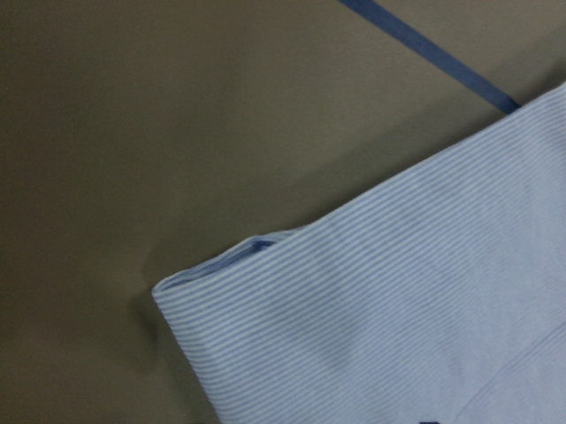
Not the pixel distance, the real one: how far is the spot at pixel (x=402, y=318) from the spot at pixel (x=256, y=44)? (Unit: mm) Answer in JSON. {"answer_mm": 138}
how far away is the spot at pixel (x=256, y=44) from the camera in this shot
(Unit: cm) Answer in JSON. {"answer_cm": 17.8}
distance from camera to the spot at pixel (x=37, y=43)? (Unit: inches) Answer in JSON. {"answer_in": 5.9}
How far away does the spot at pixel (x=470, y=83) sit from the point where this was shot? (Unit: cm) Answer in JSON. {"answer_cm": 21.9}
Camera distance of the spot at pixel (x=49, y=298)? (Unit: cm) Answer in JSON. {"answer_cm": 15.7}
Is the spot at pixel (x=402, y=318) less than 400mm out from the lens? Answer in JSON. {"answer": true}
